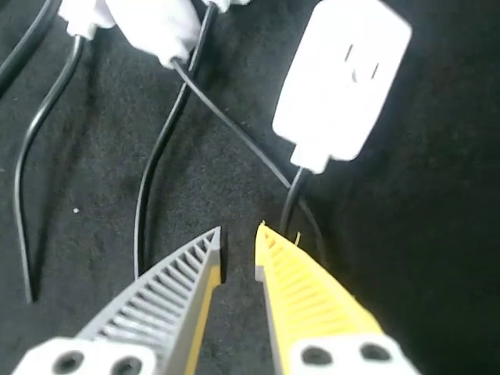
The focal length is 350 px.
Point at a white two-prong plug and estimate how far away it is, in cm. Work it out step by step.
Position in the image: (355, 41)
Edges: (292, 64), (384, 102)
Size in pixels = sqrt((384 - 292)^2 + (102 - 64)^2) = 100 px
Actual size ≈ 3.3 cm
Depth = focal length * actual size / size in pixels = 350 * 3.3 / 100 = 11.6 cm
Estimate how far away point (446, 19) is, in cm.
12.7
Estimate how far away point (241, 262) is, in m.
0.145
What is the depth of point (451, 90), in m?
0.126
